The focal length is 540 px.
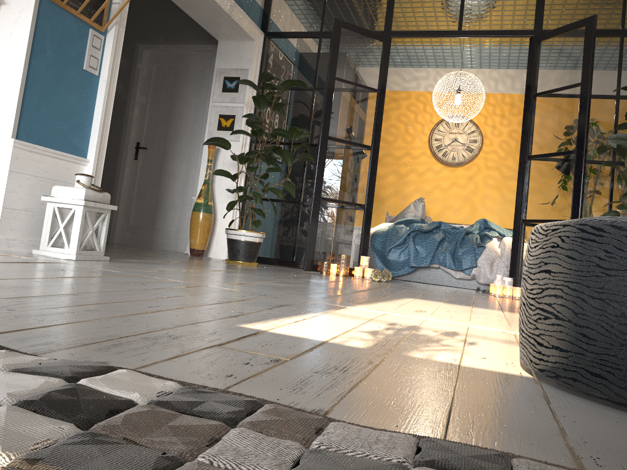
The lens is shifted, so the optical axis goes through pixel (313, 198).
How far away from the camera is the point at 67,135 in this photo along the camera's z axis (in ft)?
10.6

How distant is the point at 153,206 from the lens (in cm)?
605

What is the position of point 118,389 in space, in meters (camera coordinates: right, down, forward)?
(-0.23, 0.23, 0.65)

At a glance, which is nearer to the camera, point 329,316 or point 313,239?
point 329,316

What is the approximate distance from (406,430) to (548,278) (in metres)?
0.55

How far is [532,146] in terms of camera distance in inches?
184

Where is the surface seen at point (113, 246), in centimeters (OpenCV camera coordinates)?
(-194, 47, 527)

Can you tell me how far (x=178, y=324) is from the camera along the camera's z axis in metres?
1.30

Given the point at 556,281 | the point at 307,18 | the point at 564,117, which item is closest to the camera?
the point at 556,281

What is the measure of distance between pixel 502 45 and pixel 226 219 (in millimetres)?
4063

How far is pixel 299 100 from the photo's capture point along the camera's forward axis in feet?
17.9

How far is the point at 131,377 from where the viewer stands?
0.71m

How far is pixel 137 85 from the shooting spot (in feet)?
20.4

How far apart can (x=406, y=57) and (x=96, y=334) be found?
700cm

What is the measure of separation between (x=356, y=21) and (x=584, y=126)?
7.74ft

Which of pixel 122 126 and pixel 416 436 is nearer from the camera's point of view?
pixel 416 436

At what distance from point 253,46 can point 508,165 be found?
3.88 m

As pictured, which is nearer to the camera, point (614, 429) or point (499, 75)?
point (614, 429)

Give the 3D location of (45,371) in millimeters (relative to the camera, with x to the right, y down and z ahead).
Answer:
(-335, 218, 678)

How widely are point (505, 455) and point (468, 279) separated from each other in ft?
15.5

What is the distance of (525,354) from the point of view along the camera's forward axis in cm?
118

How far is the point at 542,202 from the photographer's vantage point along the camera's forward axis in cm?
449

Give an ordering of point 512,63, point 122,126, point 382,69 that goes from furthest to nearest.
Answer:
point 512,63, point 122,126, point 382,69
